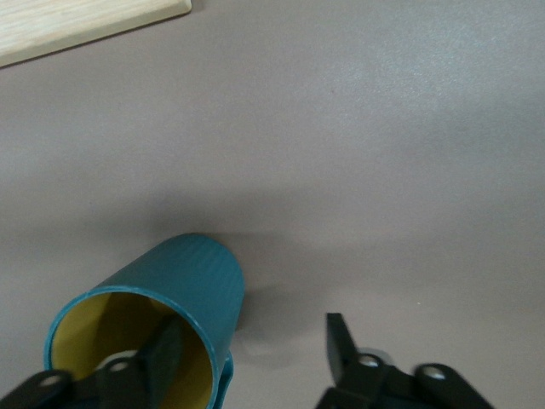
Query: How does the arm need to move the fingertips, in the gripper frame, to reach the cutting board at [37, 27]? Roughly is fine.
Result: Left by 139 millimetres, then up by 166 millimetres, then forward by 64 millimetres.
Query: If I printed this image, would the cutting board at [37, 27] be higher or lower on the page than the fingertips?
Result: Higher.
